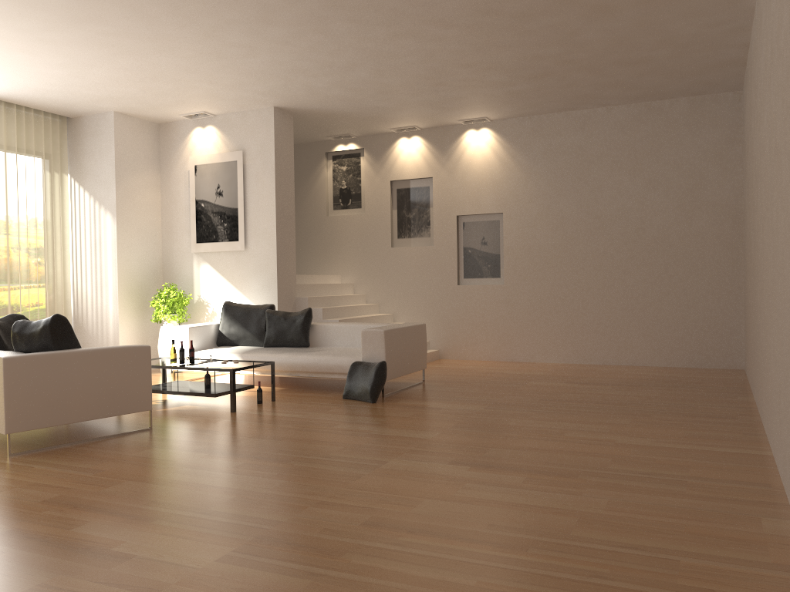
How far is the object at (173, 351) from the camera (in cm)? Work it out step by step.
Opposite edges: (173, 339), (173, 363)
Physical span ≈ 25.9 cm
Apparent span = 363 - 339 = 24 px
Focal length ≈ 680 px
Distance from the camera = focal length · physical span / apparent span = 680 · 25.9 / 24 = 733.8 cm
